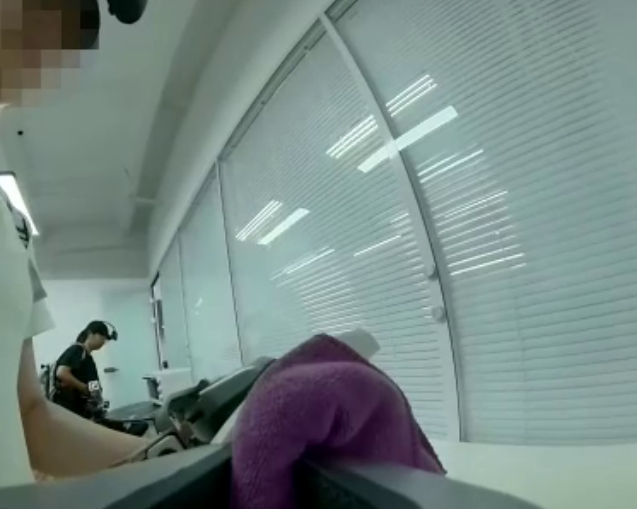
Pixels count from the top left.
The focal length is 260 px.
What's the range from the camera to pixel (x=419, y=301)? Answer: 0.7 meters
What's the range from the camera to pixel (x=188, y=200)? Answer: 2.1 meters
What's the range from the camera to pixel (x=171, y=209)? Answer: 2.5 meters
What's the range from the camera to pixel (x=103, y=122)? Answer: 2.0 meters
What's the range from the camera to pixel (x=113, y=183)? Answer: 2.8 meters
